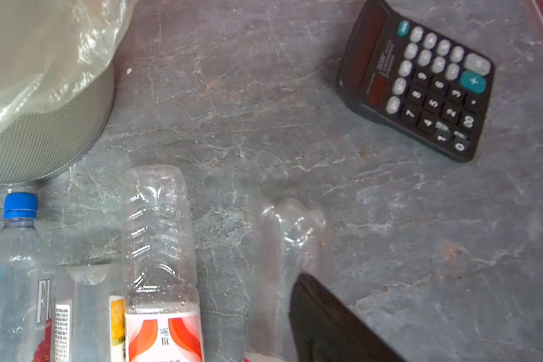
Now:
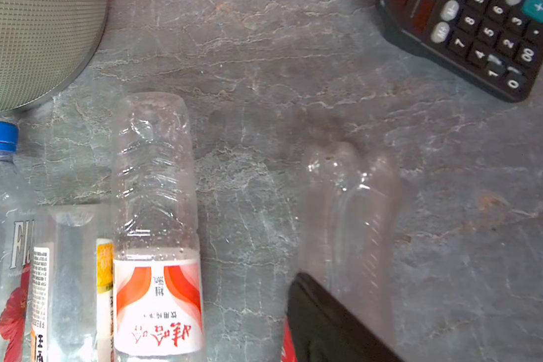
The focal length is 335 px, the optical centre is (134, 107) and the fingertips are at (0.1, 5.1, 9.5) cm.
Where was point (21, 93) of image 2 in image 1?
[43, 167]
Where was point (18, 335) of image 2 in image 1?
out of view
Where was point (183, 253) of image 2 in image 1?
[184, 306]
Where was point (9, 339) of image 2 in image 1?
out of view
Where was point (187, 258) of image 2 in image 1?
[188, 311]
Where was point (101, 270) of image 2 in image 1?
[115, 324]
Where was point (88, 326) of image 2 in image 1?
out of view
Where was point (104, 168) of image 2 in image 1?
[115, 230]
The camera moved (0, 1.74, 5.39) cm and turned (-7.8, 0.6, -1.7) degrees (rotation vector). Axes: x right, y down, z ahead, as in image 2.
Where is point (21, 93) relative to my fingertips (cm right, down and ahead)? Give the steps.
Same point in image 1: (43, 167)
Lens distortion: small, but non-square pixels can throw off triangulation
Depth: about 28.8 cm
Right of the camera = (x - centre x) * depth / focal length = (21 - 134) * 28.8 / 335 = -9.7 cm
Down from the camera = (y - centre y) * depth / focal length = (93 - 107) * 28.8 / 335 = -1.2 cm
From the fingertips = (right, down, depth) - fingertips = (-9.7, -1.2, 28.8) - (0.1, 5.1, 9.5) = (-9.8, -6.3, 19.3) cm
Between the fingers? no
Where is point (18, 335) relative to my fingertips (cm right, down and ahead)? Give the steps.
Same point in image 1: out of view, so can't triangulate
Depth: about 23.4 cm
Right of the camera: about -8.1 cm
Down from the camera: about 14.9 cm
From the fingertips = (right, down, depth) - fingertips = (-8.1, 14.9, 23.4) - (0.1, 5.1, 9.5) = (-8.2, 9.8, 13.9) cm
Between the fingers? no
